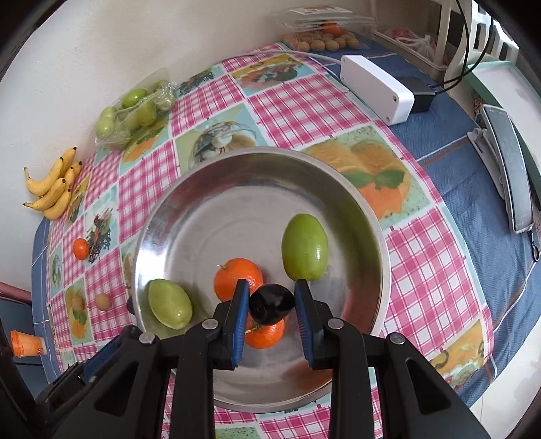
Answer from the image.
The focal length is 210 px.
**Question:** Depth-wise, the dark plum at (270, 303) or the steel bowl at (236, 176): which comes first? Reply in plain English.
**Answer:** Checking the dark plum at (270, 303) against the steel bowl at (236, 176), the one with less depth is the dark plum.

**Question:** The point at (417, 109) closer than 10cm to the lens? Write 1 for yes and 0 for no.
**Answer:** 0

**Question:** checking depth order, the point at (274, 287) or the point at (303, 118) nearer the camera? Reply in plain English.
**Answer:** Of the point at (274, 287) and the point at (303, 118), the shallower in depth is the point at (274, 287).

**Question:** Checking: how far is the point at (291, 328) from my camera right now? Give it in centimeters. Reply in plain English.
**Answer:** The estimated depth of the point at (291, 328) from the camera is 16.4cm.

**Question:** Measure the straight-line distance from the point at (162, 250) to the dark plum at (270, 303). Give it in centimeters. Reply in plain English.
**Answer:** Taking depth into account, the point at (162, 250) and the dark plum at (270, 303) are 14.9cm apart.

